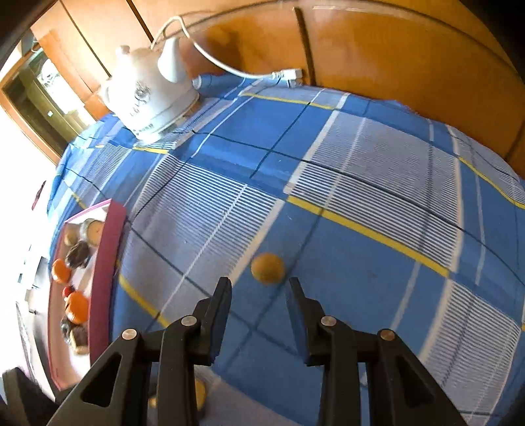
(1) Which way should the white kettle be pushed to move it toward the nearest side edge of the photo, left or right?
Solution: left
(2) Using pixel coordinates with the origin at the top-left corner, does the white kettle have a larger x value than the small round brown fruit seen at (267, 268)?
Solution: no
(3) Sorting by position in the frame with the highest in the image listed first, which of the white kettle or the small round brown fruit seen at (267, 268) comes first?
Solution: the white kettle
